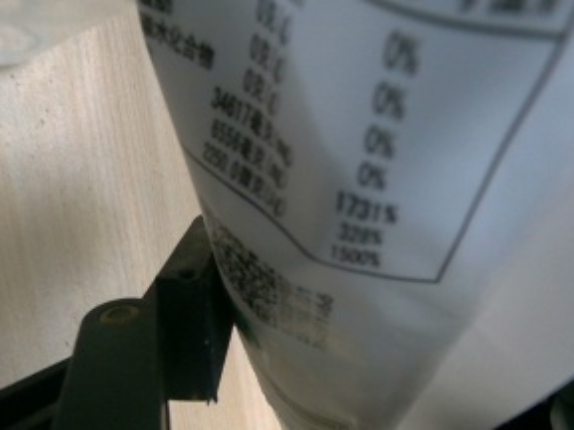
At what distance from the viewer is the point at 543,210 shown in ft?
0.143

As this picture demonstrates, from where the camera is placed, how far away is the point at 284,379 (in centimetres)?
7.9

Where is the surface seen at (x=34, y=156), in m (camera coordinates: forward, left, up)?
(0.138, 0.079, 0.019)

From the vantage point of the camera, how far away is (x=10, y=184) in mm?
133

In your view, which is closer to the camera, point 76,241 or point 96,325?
point 96,325

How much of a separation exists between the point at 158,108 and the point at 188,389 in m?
0.126

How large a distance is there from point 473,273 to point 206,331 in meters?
0.048

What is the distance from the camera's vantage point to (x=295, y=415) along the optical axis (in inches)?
3.36

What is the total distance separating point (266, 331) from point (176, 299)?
1.7cm

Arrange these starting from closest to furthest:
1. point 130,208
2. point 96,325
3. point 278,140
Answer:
point 278,140, point 96,325, point 130,208

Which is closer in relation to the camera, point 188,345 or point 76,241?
point 188,345

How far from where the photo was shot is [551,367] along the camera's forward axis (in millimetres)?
56

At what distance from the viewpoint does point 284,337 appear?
71 millimetres

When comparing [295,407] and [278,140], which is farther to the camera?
[295,407]

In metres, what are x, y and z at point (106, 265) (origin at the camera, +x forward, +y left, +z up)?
(0.157, 0.064, -0.018)

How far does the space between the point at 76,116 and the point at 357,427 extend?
0.132 m

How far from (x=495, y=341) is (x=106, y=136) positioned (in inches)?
5.69

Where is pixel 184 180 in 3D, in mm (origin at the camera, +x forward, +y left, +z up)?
(186, 43, 15)

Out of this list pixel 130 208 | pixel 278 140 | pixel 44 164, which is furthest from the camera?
pixel 130 208

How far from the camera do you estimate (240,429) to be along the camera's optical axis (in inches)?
8.19

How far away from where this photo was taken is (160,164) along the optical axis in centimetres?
17.6

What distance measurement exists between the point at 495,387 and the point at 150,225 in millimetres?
139

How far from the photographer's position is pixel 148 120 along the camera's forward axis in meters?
0.172
